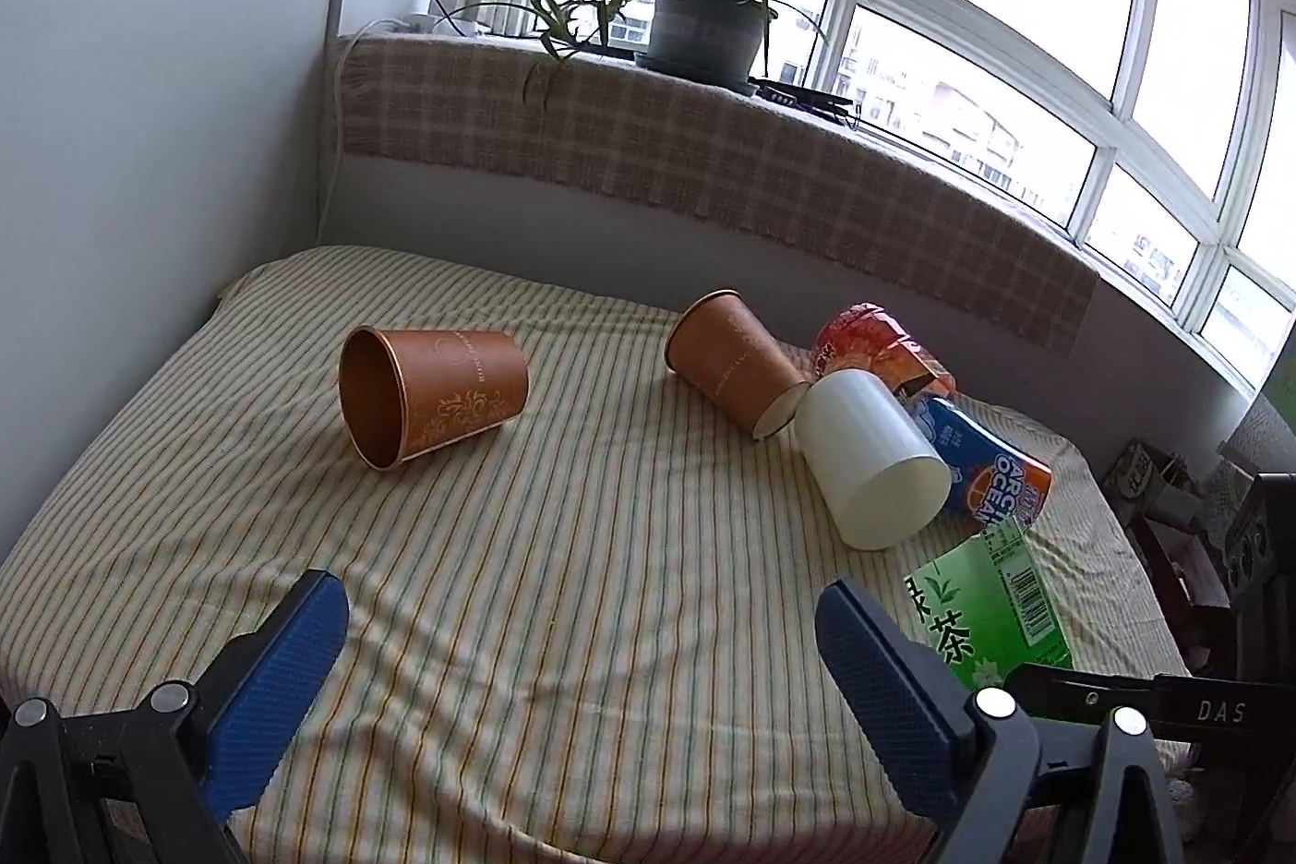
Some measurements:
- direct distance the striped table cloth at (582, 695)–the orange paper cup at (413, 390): 14.7 cm.
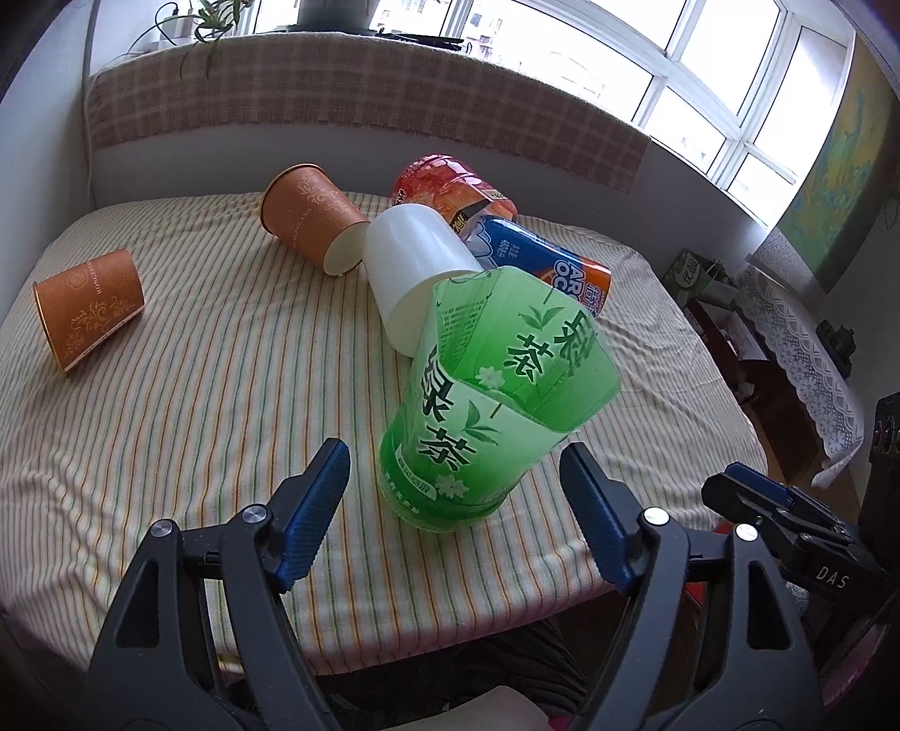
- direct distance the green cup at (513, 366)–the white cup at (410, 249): 10.7 cm.
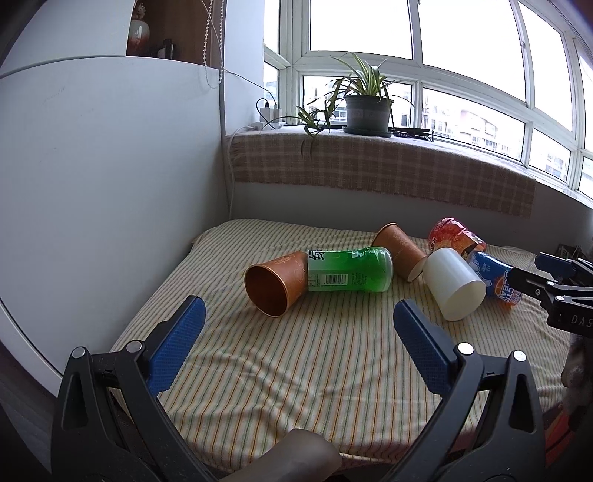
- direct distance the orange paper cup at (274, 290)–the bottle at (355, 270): 11.3 cm.
